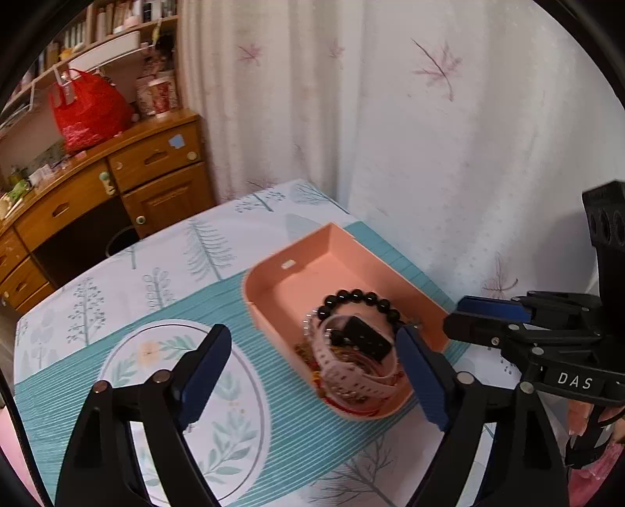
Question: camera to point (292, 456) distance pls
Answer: Approximately 0.152 m

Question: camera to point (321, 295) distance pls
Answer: Approximately 0.261 m

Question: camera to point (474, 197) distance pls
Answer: Approximately 0.206 m

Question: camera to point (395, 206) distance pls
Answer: Approximately 0.285 m

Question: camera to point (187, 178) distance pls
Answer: Approximately 0.760 m

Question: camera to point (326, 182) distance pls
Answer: Approximately 0.435 m

